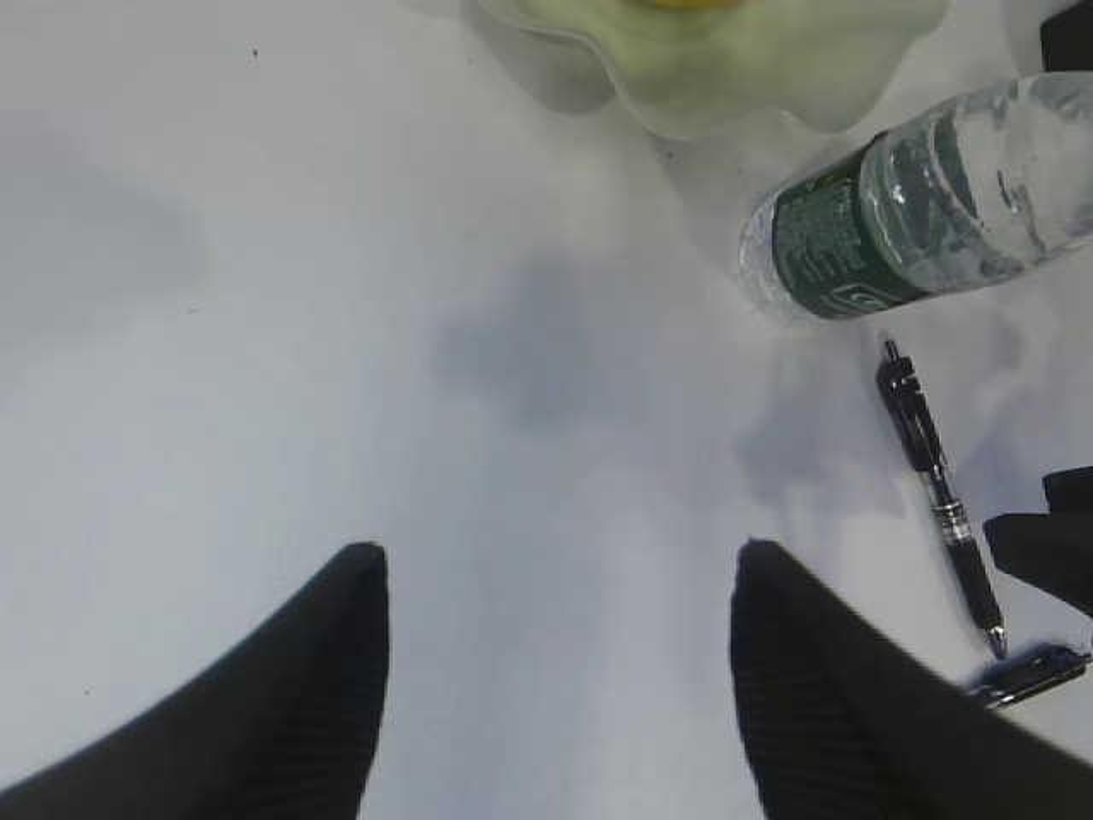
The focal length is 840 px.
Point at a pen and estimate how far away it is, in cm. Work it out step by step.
Position in the image: (900, 392)
Opposite edges: (883, 341), (996, 656)
Span in pixels = sqrt((996 - 883)^2 + (656 - 341)^2) = 335 px
Physical span ≈ 14.7 cm
Distance from the camera = focal length * physical span / span in pixels = 840 * 14.7 / 335 = 36.9 cm
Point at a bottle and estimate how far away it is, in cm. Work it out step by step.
Position in the image: (965, 197)
Opposite edges: (902, 126), (952, 293)
Span in pixels = sqrt((952 - 902)^2 + (293 - 126)^2) = 174 px
Physical span ≈ 5.6 cm
Distance from the camera = focal length * physical span / span in pixels = 840 * 5.6 / 174 = 27.0 cm
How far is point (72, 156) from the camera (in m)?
0.277
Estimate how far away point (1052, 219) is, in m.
0.242
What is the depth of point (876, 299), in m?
0.301
